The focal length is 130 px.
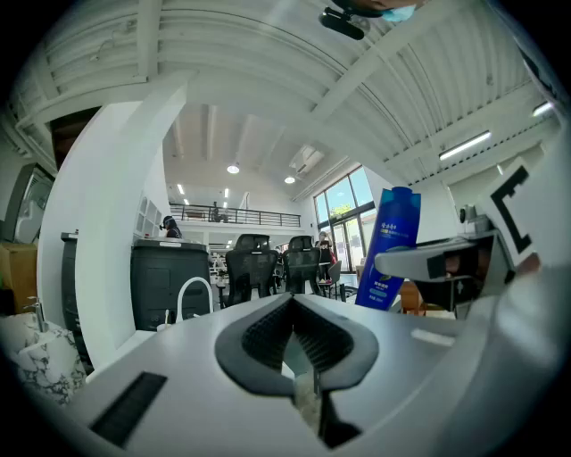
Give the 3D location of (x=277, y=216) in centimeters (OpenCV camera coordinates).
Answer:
(-46.5, -54.2, 668.9)

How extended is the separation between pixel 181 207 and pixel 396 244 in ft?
22.194

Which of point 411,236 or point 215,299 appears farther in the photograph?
point 215,299

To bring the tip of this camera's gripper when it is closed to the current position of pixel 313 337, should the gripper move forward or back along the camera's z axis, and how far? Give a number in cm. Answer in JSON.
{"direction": "back", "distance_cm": 3.3}

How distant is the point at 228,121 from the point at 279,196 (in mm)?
4112

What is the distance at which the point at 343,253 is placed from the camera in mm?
5652

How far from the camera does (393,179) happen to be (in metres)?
2.556

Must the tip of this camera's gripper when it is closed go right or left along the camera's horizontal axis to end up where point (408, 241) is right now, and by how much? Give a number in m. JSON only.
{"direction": "right", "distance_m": 0.134}

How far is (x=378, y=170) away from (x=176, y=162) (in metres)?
6.876

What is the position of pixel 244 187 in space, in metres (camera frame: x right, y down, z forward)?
(-1.976, -1.806, 5.883)

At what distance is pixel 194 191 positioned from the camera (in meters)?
5.128

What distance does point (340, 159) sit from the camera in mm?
4644

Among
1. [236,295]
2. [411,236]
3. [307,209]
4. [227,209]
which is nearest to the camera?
[411,236]

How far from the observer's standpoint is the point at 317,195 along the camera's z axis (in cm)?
691.2

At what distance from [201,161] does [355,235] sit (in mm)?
7154

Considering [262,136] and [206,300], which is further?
[262,136]

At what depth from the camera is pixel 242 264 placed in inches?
45.74

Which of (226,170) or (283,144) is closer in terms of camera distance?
(283,144)

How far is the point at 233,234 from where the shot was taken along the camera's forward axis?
222.49 inches

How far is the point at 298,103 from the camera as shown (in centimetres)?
119.9

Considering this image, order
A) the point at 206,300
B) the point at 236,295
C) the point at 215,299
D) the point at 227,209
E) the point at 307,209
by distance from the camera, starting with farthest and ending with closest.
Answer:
the point at 307,209
the point at 227,209
the point at 215,299
the point at 236,295
the point at 206,300

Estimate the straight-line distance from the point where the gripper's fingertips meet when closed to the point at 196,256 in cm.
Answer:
94.8

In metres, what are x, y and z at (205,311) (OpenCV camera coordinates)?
(-0.548, 0.570, 0.738)

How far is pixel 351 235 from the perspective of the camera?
5.398 meters

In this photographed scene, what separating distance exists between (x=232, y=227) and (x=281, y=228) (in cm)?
230.1

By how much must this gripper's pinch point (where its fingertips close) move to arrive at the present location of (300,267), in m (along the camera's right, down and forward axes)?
(0.137, 0.394, 1.355)

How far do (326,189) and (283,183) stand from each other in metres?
2.236
